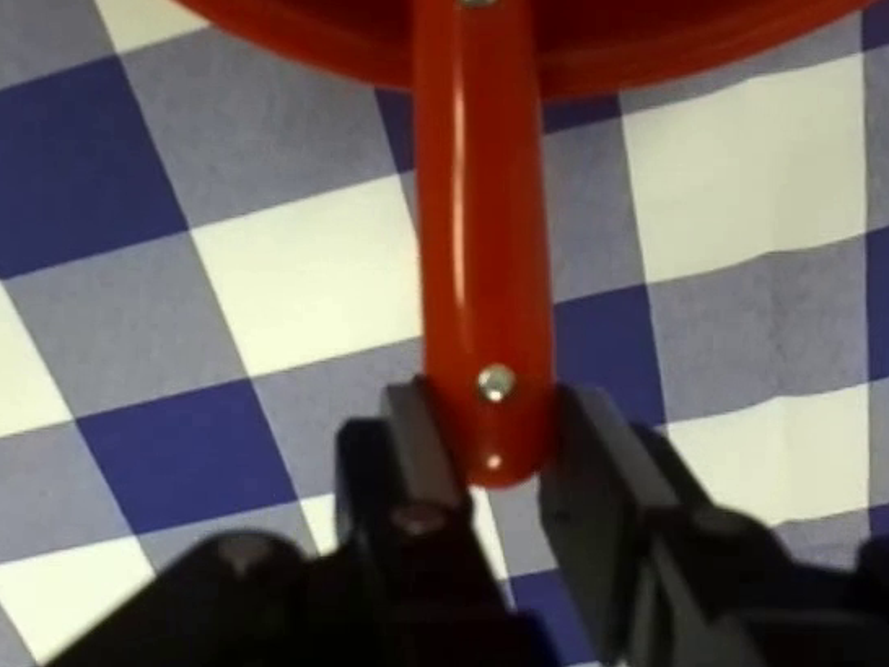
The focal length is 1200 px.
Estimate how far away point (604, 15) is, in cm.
16.9
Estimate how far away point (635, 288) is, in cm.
25.1
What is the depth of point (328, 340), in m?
0.261
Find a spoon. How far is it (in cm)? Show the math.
Position in the image: (481, 116)
Opposite edges: (414, 120), (539, 115)
Size in the image = sqrt((539 - 414)^2 + (120 - 115)^2) = 125 px
Actual size: about 1.7 cm
Depth = focal length * actual size / size in the image = 1200 * 1.7 / 125 = 16.3 cm
